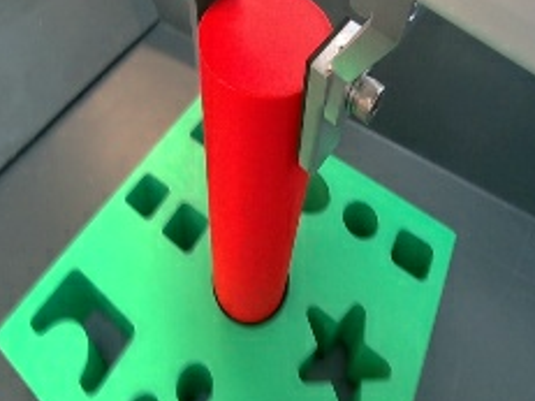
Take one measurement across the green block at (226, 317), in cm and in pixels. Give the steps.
Actual size ≈ 23.8 cm
Edges: (66, 252), (414, 394)
Size in the image = √((414 - 66)² + (394 - 252)²) = 376 px
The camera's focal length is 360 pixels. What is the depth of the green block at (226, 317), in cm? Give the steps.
Distance from the camera = focal length × actual size / size in the image = 360 × 23.8 / 376 = 22.8 cm
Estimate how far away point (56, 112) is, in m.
0.40
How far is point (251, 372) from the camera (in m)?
0.22
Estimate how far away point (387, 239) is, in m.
0.26
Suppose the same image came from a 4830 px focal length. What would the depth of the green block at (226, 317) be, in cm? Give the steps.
Distance from the camera = focal length × actual size / size in the image = 4830 × 23.8 / 376 = 305.7 cm
